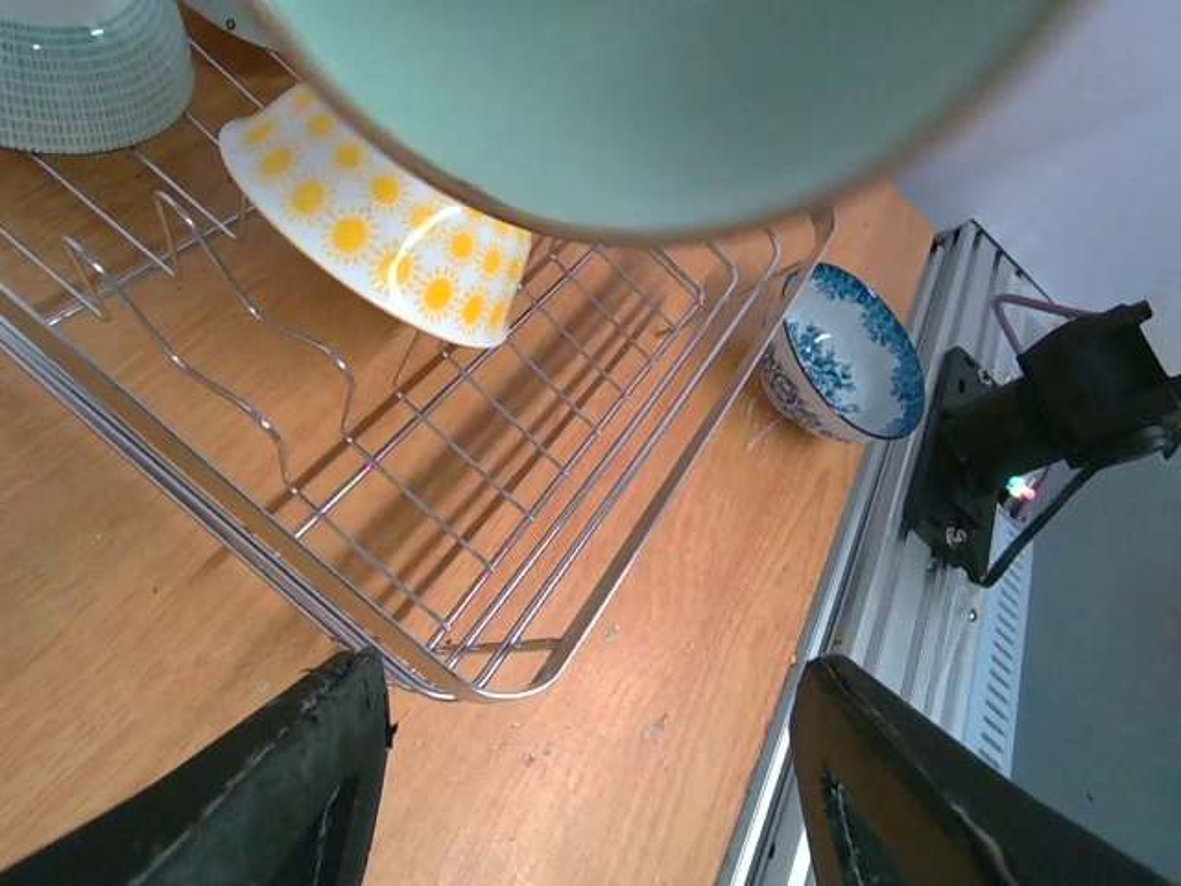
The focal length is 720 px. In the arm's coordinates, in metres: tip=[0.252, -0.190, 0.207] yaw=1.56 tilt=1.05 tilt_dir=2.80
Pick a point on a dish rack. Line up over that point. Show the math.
Dish rack: at (429, 508)
Spot straight below the gripper: (309, 780)
Error right in the picture ≈ 0.028 m
Error up in the picture ≈ 0.106 m
Picture right, in the arm's axes = (cos(yaw), sin(yaw)) = (cos(1.56), sin(1.56)) = (0.011, 1.000)
Picture up, in the arm's axes = (-sin(yaw), cos(yaw)) = (-1.000, 0.011)
Move = error right · picture right + error up · picture up = 0.028 · (0.011, 1.000) + 0.106 · (-1.000, 0.011) = (-0.106, 0.029) m
Target = tip + move = (0.252, -0.190) + (-0.106, 0.029) = (0.146, -0.161) m
Length of the move = √((-0.106)² + 0.029²) = 0.110 m
Lined up before moving (within 0.02 m)? 0.110 ≥ 0.02, so no
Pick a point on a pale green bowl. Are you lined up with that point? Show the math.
Pale green bowl: at (620, 120)
Spot straight below the gripper: (309, 780)
Error right in the picture ≈ -0.008 m, ignoring height (the point only appears right of the landing spot because of the viewpoint)
Error up in the picture ≈ 0.084 m
Picture right, in the arm's axes = (cos(yaw), sin(yaw)) = (cos(1.56), sin(1.56)) = (0.011, 1.000)
Picture up, in the arm's axes = (-sin(yaw), cos(yaw)) = (-1.000, 0.011)
Move = error right · picture right + error up · picture up = -0.008 · (0.011, 1.000) + 0.084 · (-1.000, 0.011) = (-0.084, -0.007) m
Target = tip + move = (0.252, -0.190) + (-0.084, -0.007) = (0.168, -0.197) m
Length of the move = √((-0.084)² + (-0.007)²) = 0.084 m
Lined up (within 0.02 m)? 0.084 ≥ 0.02, so no
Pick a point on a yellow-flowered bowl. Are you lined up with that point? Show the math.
Yellow-flowered bowl: at (440, 266)
Spot straight below the gripper: (309, 780)
Error right in the picture ≈ -0.007 m, ignoring height (the point only appears right of the landing spot because of the viewpoint)
Error up in the picture ≈ 0.145 m
Picture right, in the arm's axes = (cos(yaw), sin(yaw)) = (cos(1.56), sin(1.56)) = (0.011, 1.000)
Picture up, in the arm's axes = (-sin(yaw), cos(yaw)) = (-1.000, 0.011)
Move = error right · picture right + error up · picture up = -0.007 · (0.011, 1.000) + 0.145 · (-1.000, 0.011) = (-0.145, -0.005) m
Target = tip + move = (0.252, -0.190) + (-0.145, -0.005) = (0.107, -0.195) m
Length of the move = √((-0.145)² + (-0.005)²) = 0.145 m
Lined up (within 0.02 m)? 0.145 ≥ 0.02, so no
